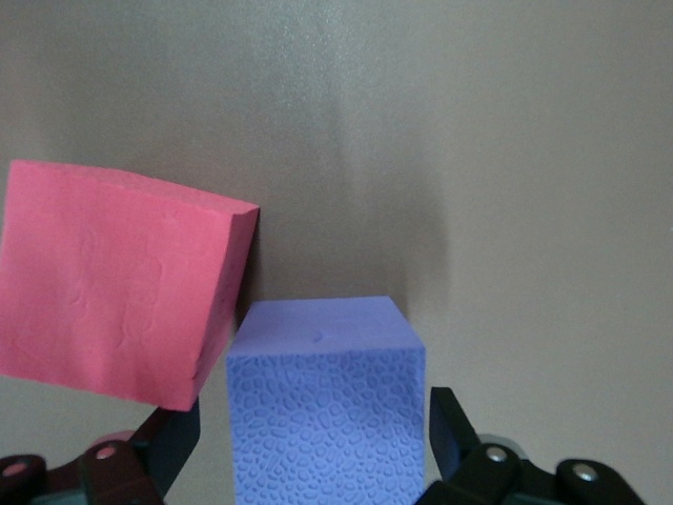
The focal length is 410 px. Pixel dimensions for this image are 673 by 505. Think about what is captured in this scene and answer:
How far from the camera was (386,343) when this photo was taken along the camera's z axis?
0.130 m

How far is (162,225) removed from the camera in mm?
113

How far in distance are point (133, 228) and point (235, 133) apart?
7.2 centimetres

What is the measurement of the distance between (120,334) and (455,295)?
13.4cm

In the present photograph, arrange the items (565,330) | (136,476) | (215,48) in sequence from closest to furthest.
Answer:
(136,476)
(215,48)
(565,330)

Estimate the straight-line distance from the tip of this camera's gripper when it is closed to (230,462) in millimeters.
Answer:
59

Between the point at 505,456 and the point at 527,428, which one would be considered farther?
the point at 527,428

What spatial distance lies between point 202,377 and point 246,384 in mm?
18

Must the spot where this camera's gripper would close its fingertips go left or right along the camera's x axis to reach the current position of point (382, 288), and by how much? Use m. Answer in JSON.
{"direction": "right", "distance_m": 0.029}

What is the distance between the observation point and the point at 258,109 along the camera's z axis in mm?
167

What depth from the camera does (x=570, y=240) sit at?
184 mm

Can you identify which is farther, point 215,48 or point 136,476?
point 215,48

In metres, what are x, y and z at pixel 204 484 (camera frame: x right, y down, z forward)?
(-0.064, 0.107, 0.190)

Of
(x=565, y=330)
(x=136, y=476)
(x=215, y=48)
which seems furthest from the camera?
(x=565, y=330)

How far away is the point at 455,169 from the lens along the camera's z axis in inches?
6.93

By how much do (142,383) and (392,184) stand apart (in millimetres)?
120

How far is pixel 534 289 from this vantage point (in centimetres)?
18.7

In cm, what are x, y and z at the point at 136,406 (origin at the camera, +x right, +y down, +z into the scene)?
(-9.2, 6.7, 18.3)

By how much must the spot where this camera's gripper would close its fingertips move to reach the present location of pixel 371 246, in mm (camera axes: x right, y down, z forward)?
(24, -67, 14)

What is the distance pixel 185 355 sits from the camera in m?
0.119

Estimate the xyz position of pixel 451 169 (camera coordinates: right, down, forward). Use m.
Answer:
(0.048, -0.038, 0.176)

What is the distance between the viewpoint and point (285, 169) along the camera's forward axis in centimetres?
17.1

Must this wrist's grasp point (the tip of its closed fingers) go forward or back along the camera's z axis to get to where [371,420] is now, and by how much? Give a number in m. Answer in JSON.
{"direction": "back", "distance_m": 0.038}

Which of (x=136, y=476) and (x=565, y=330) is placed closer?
(x=136, y=476)

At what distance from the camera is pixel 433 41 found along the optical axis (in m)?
0.167

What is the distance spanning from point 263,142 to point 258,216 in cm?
3.1

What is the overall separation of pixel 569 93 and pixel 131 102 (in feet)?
0.602
